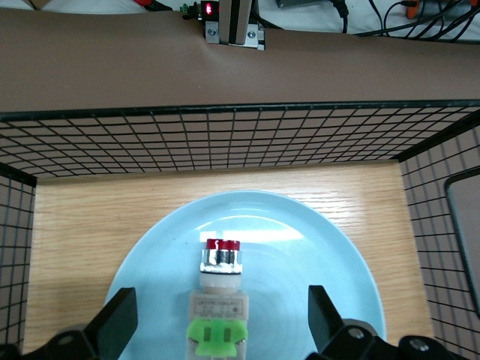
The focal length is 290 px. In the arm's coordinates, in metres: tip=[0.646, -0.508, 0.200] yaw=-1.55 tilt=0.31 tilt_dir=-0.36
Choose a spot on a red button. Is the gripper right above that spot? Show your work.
Red button: pixel (219, 289)
Going straight down, the gripper lands at: (222, 287)
Gap right in the picture: about -0.002 m
Gap up in the picture: about -0.002 m
Picture right, in the arm's axes = (cos(yaw), sin(yaw)) = (cos(-1.55), sin(-1.55)) = (0.021, -1.000)
Picture up, in the arm's axes = (-sin(yaw), cos(yaw)) = (1.000, 0.021)
Move = gap right * picture right + gap up * picture up = -0.002 * (0.021, -1.000) + (-0.002) * (1.000, 0.021) = (-0.002, 0.002) m
Goal = tip + move = (0.646, -0.508) + (-0.002, 0.002) = (0.644, -0.506) m
Distance to move = sqrt((-0.002)^2 + 0.002^2) = 0.003 m
Lined up (within 0.02 m)? 0.003 < 0.02, so yes
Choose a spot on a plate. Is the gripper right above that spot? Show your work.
Plate: pixel (322, 247)
Going straight down, the gripper lands at: (222, 287)
Gap right in the picture: about 0.076 m
Gap up in the picture: about 0.022 m
Picture right, in the arm's axes = (cos(yaw), sin(yaw)) = (cos(-1.55), sin(-1.55)) = (0.021, -1.000)
Picture up, in the arm's axes = (-sin(yaw), cos(yaw)) = (1.000, 0.021)
Move = gap right * picture right + gap up * picture up = 0.076 * (0.021, -1.000) + 0.022 * (1.000, 0.021) = (0.024, -0.076) m
Goal = tip + move = (0.646, -0.508) + (0.024, -0.076) = (0.670, -0.584) m
Distance to move = sqrt(0.024^2 + (-0.076)^2) = 0.080 m
Lined up (within 0.02 m)? 0.080 >= 0.02, so no
